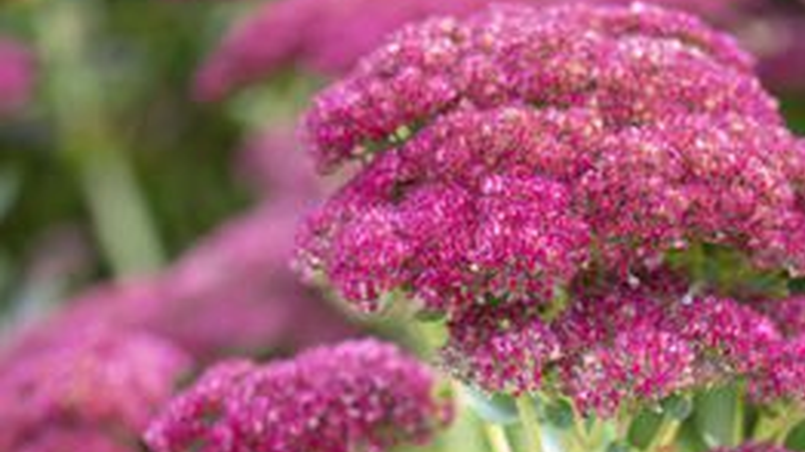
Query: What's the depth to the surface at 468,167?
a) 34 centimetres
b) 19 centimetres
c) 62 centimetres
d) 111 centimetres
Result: c)
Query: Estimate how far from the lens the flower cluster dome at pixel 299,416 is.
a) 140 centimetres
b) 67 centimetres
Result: b)
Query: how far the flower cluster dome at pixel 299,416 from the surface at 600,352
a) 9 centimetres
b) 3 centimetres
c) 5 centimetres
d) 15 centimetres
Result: a)
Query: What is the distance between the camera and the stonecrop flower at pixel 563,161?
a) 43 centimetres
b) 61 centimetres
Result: b)
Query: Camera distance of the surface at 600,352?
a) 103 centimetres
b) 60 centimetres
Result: b)
